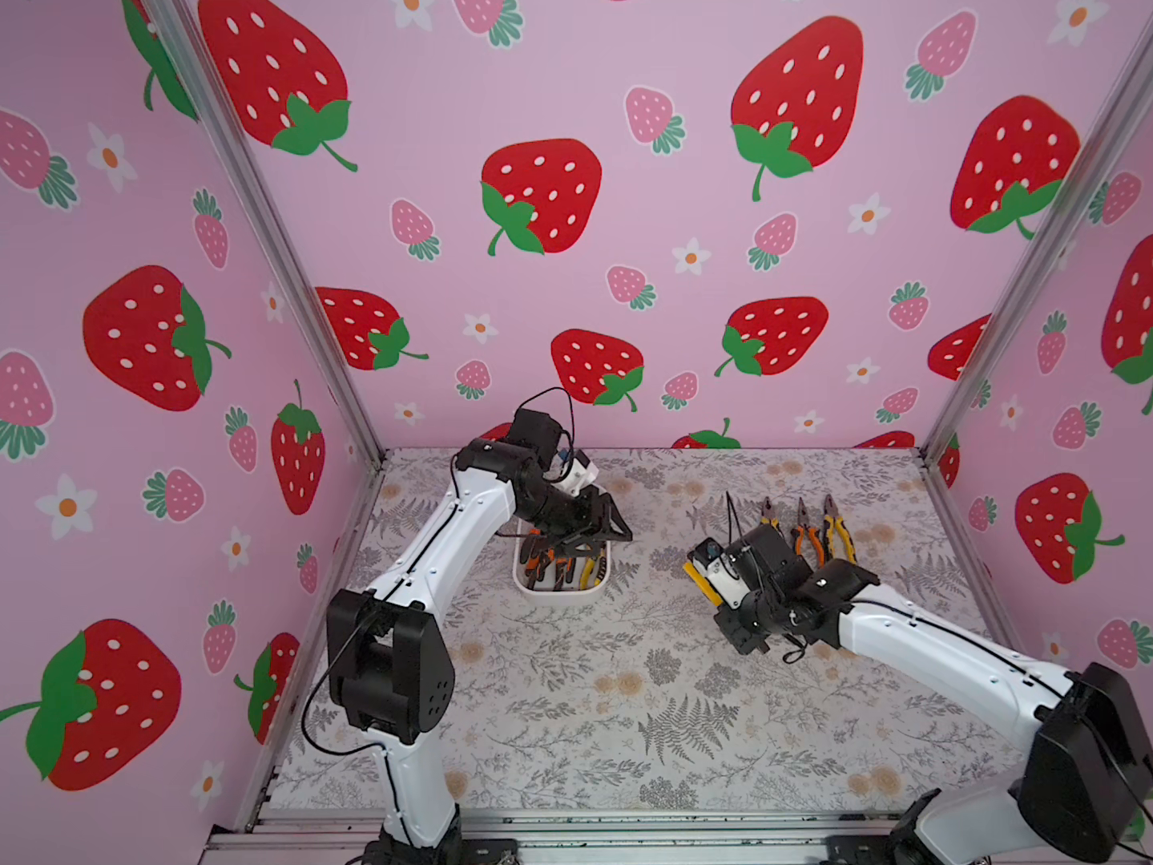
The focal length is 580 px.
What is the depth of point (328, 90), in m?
0.772
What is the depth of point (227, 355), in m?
0.815
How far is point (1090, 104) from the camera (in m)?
0.790
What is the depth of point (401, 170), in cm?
85.3
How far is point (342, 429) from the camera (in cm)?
117.8
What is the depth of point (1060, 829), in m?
0.448
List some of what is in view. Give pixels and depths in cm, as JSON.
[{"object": "white plastic storage box", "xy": [534, 596], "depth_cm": 97.2}]
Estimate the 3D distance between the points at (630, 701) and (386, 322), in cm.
77.2
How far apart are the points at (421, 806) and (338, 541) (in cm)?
68.4
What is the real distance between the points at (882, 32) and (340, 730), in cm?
119.9
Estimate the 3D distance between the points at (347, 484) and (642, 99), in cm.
87.9
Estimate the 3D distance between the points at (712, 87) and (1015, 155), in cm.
45.0
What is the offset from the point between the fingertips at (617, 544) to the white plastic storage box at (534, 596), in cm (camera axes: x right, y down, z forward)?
-14.0, 9.5, 13.0
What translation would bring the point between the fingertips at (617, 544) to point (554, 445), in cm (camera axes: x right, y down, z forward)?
-8.0, -13.3, -9.6
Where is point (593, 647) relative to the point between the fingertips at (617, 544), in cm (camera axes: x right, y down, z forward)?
-4.0, 17.5, 11.5
